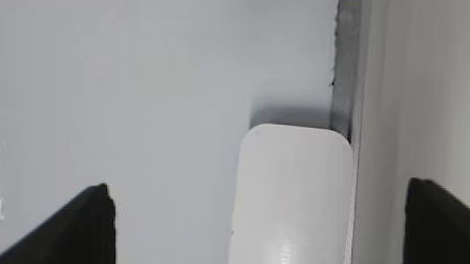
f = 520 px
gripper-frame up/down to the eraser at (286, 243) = 12.6 cm down.
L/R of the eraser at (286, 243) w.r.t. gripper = Right.
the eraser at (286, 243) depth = 30.5 cm.
